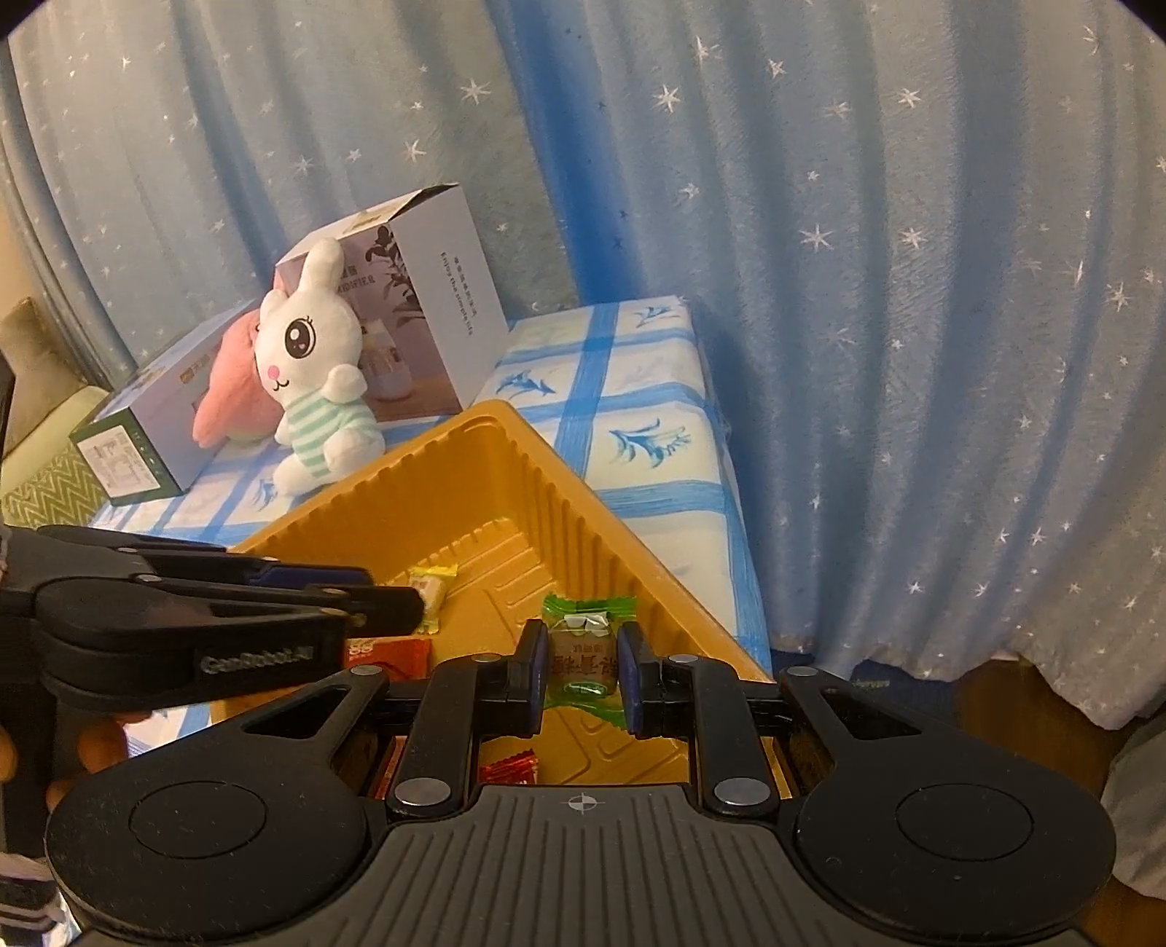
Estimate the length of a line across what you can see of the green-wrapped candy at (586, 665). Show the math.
Physical size ≈ 3.1 cm
Edge pixels: (584, 711), (589, 599)
Size in pixels = √((589 − 584)² + (711 − 599)²) = 112 px
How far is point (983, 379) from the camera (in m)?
0.474
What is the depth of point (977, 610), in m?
0.696
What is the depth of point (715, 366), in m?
0.594
